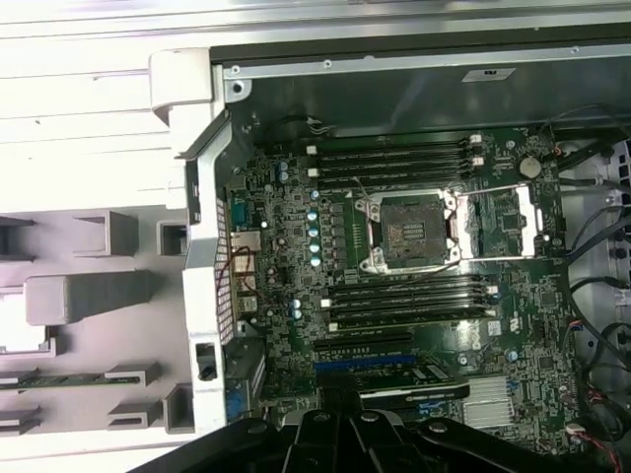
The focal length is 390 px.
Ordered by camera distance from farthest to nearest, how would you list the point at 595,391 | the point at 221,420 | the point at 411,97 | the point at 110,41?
the point at 110,41 > the point at 595,391 > the point at 411,97 > the point at 221,420

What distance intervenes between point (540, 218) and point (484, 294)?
0.084m

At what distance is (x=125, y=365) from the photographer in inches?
14.16

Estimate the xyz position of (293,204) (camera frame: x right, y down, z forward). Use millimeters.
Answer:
(-19, -35, 359)

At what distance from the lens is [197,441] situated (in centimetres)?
10.2

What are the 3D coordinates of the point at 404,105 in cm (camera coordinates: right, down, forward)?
(6.8, -10.2, 29.0)

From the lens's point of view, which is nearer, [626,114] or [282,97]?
[282,97]

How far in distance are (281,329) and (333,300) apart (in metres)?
0.055

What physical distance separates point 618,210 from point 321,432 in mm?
398

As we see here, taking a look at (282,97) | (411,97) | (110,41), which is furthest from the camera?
(110,41)

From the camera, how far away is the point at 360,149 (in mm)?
361

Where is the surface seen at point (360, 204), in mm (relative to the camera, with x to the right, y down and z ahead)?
(43, -35, 360)

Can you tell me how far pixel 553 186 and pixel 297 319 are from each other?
0.888ft

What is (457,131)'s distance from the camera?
14.26 inches

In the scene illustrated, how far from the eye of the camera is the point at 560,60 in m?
0.218

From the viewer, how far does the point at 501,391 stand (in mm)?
351

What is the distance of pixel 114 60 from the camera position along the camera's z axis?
0.380 meters

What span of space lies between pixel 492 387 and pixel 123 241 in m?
0.357

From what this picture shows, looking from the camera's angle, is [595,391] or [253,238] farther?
[595,391]

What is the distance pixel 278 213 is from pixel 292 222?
0.049 ft

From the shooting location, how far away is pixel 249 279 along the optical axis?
1.115 feet

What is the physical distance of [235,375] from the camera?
0.248 meters

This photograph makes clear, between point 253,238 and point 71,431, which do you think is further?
point 71,431
